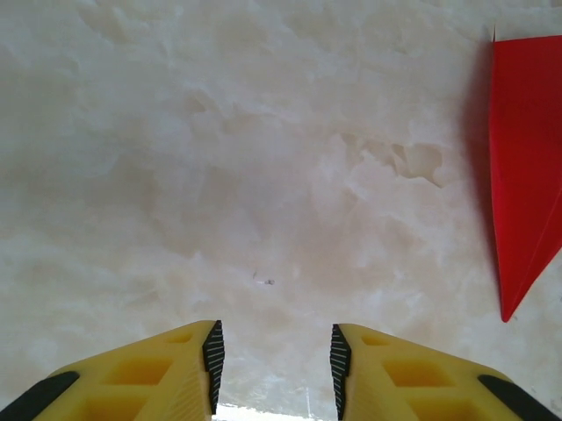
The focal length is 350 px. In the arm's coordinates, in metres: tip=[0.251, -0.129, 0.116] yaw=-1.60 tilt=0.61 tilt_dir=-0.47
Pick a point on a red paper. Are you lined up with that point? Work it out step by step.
Red paper: pixel (525, 101)
Spot straight below the gripper: (223, 289)
Error right in the image ~ 0.204 m
Error up in the image ~ 0.127 m
Image right, in the arm's axes = (cos(yaw), sin(yaw)) = (cos(-1.60), sin(-1.60)) = (-0.029, -1.000)
Image up, in the arm's axes = (-sin(yaw), cos(yaw)) = (1.000, -0.029)
Move = error right * image right + error up * image up = 0.204 * (-0.029, -1.000) + 0.127 * (1.000, -0.029) = (0.121, -0.208) m
New position = tip + move = (0.251, -0.129) + (0.121, -0.208) = (0.372, -0.337) m
Distance to move = sqrt(0.121**2 + (-0.208)**2) = 0.241 m
Lined up (within 0.02 m)? 0.241 >= 0.02, so no
